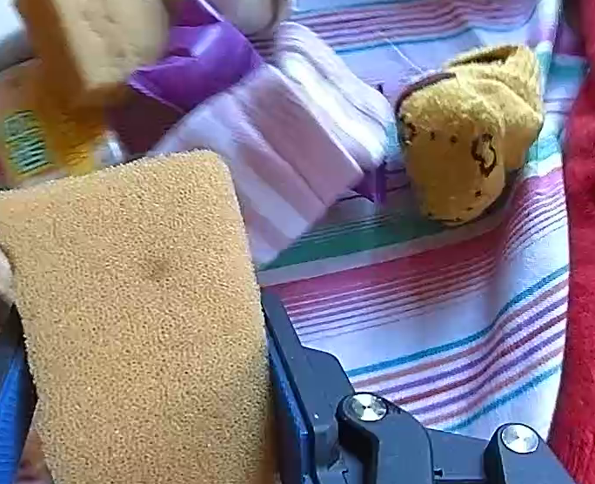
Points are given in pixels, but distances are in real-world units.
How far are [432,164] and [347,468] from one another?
0.135 meters

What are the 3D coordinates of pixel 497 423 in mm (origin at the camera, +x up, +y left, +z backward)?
(-65, -75, -177)

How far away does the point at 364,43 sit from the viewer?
26.0 cm

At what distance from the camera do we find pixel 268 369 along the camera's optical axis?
3.96 inches

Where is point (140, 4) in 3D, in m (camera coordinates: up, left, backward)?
(0.104, 0.066, -0.211)

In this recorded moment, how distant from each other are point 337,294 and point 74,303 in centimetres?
12.4

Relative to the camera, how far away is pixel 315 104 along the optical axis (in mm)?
165

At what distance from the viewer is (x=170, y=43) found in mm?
198

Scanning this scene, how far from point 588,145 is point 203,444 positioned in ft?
0.673

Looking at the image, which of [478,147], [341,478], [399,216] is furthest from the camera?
[399,216]

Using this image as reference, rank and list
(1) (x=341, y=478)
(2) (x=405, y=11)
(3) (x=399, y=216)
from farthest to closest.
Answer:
(2) (x=405, y=11)
(3) (x=399, y=216)
(1) (x=341, y=478)

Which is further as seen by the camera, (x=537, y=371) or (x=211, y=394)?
(x=537, y=371)

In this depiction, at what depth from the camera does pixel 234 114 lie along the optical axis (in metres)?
0.164

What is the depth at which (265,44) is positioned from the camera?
0.822ft

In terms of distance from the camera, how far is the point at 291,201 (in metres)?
0.167

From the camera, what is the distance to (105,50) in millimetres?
189

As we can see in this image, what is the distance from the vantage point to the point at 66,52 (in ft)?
0.603

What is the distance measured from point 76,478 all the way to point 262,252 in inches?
3.97

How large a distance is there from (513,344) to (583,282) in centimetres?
3.9

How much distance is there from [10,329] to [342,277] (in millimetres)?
135

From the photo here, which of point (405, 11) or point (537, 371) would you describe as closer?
point (537, 371)

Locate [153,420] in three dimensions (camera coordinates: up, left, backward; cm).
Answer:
(-3.2, 2.4, -8.9)

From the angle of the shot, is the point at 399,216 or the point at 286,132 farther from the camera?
the point at 399,216
